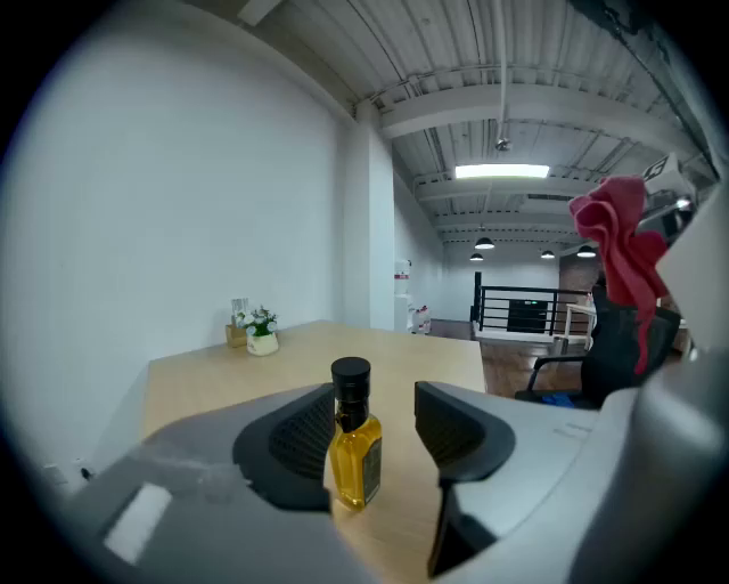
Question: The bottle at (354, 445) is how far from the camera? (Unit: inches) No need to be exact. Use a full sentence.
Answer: In camera coordinates, the bottle at (354, 445) has a depth of 5 inches.

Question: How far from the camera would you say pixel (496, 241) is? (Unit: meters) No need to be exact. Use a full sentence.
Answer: The depth of pixel (496, 241) is 3.97 meters.

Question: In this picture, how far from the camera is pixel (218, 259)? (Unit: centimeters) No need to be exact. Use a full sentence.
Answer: From where the picture was taken, pixel (218, 259) is about 62 centimeters away.

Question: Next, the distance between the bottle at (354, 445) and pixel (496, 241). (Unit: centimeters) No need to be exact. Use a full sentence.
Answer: The straight-line distance between the bottle at (354, 445) and pixel (496, 241) is 544 centimeters.

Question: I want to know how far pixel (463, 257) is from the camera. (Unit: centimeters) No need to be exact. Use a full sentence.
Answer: In this image, the depth of pixel (463, 257) is roughly 432 centimeters.

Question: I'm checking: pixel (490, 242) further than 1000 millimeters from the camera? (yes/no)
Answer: yes

